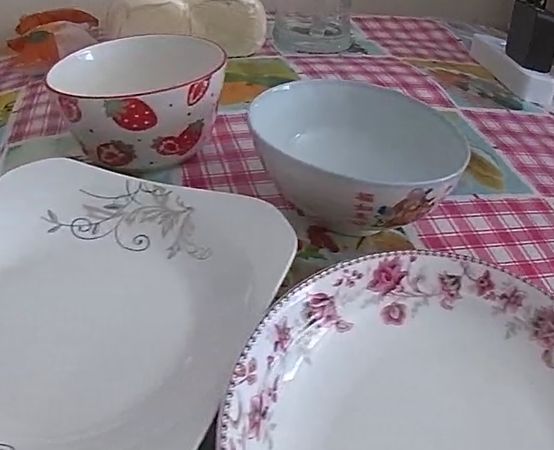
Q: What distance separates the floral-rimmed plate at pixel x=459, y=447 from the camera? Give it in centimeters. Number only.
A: 17.1
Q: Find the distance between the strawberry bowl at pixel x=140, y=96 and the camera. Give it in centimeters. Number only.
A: 25.5
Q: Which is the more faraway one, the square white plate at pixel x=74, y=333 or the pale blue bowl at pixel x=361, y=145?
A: pale blue bowl
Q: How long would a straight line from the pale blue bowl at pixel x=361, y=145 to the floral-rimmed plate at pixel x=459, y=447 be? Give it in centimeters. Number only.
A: 17.5
